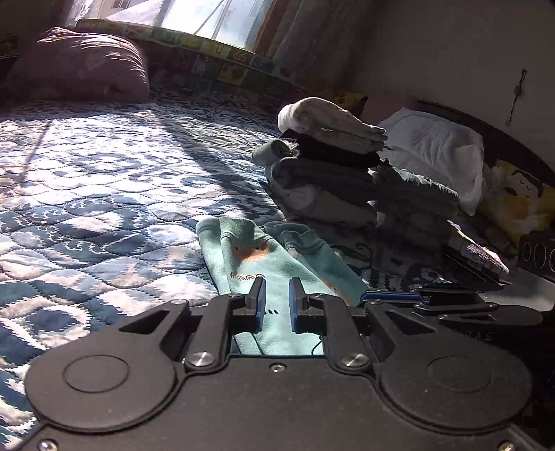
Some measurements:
1. Which is closest to the camera between pixel x=123, y=312 and the blue quilted bed at x=87, y=194? Answer in a sentence.
Of pixel x=123, y=312 and the blue quilted bed at x=87, y=194, the lower depth value goes to pixel x=123, y=312.
2. Which one is farther, camera-wise: the white pillow at x=434, y=149 or the small teal garment at x=243, y=264? Answer in a sentence.
Between the white pillow at x=434, y=149 and the small teal garment at x=243, y=264, the greater distance from the camera belongs to the white pillow.
3. how far is the blue quilted bed at x=87, y=194 from the white pillow at x=434, y=149 in real life
Answer in a sentence.
The 3D distance between the white pillow at x=434, y=149 and the blue quilted bed at x=87, y=194 comes to 110.7 centimeters.
4. Estimate the distance between the camera and pixel x=431, y=176. Answer in a sentence.
Pixel x=431, y=176 sits 88.7 centimeters from the camera.
5. What's the range from the camera to pixel x=457, y=77? Answer in a sentence.
The estimated depth of pixel x=457, y=77 from the camera is 106.2 centimeters.
